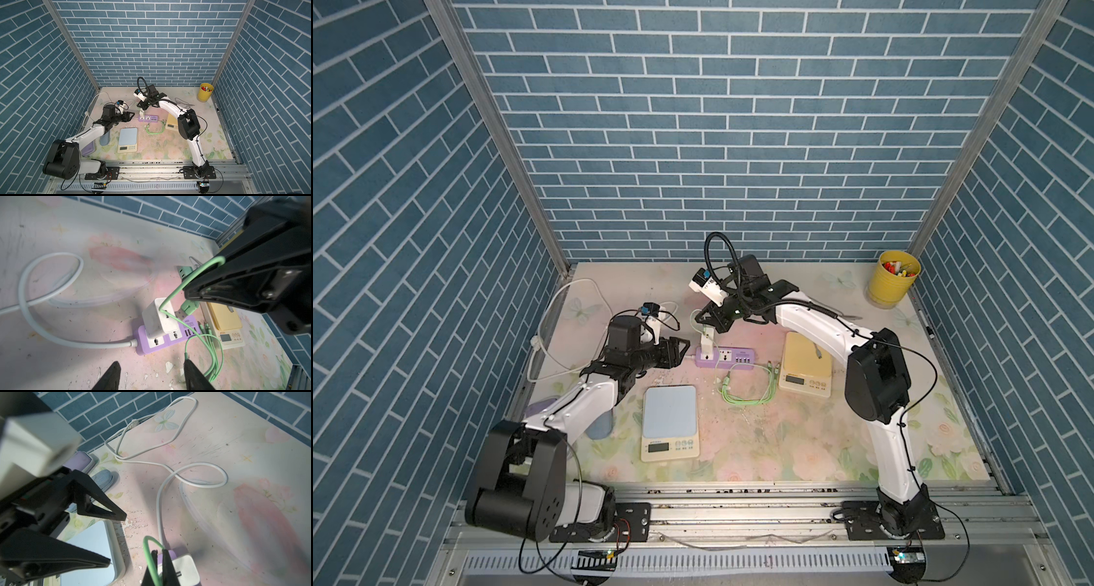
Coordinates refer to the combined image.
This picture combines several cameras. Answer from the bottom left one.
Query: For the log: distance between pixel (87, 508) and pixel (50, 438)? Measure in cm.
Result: It's about 9.8 cm.
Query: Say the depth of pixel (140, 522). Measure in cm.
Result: That's 27.4 cm.
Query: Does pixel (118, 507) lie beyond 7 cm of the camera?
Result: Yes.
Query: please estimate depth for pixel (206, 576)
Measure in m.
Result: The camera is 0.203 m from pixel (206, 576).
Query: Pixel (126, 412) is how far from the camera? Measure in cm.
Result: Close to 45.0 cm.
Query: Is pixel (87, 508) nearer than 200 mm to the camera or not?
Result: Yes.
